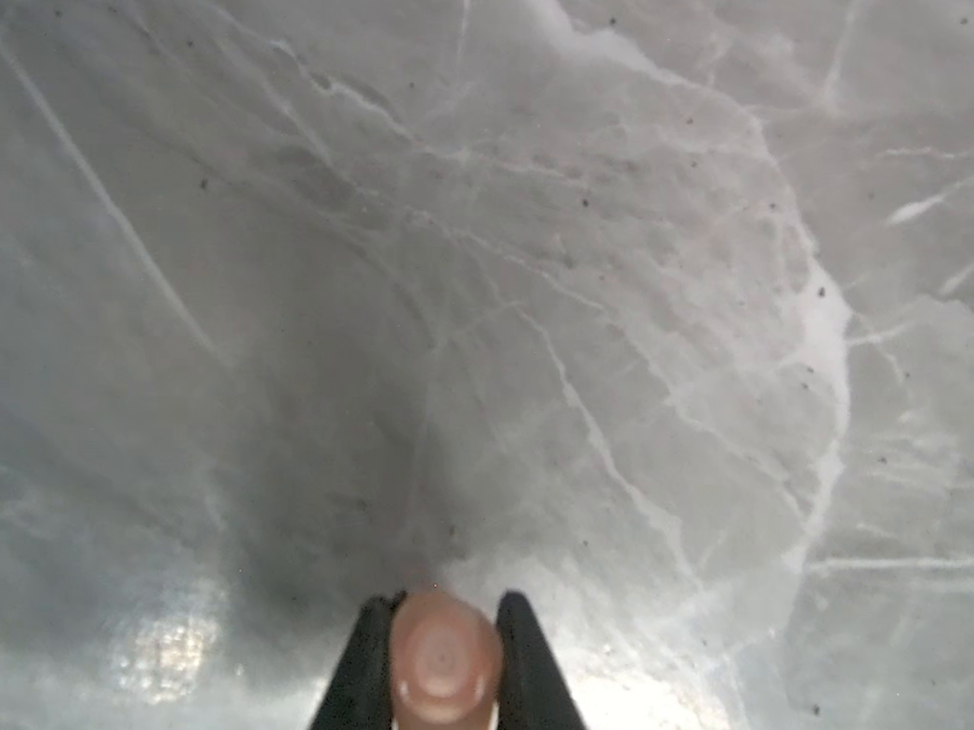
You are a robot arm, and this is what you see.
The distance between the camera and the stubby translucent pink cap near x=440, y=675 comes out to 8 centimetres.
